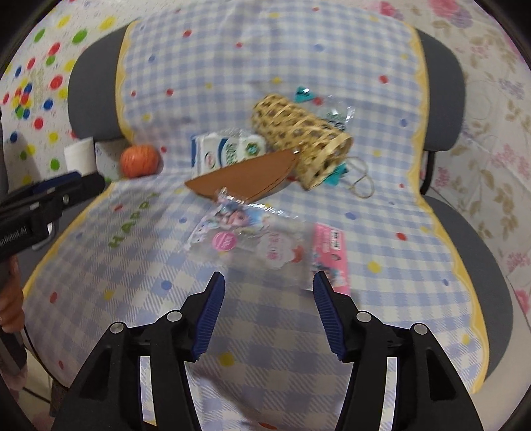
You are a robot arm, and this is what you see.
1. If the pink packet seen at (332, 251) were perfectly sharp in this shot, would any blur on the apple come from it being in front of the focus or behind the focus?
behind the focus
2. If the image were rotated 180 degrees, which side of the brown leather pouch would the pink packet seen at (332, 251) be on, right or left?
left
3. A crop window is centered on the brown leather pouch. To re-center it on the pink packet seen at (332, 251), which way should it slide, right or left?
right
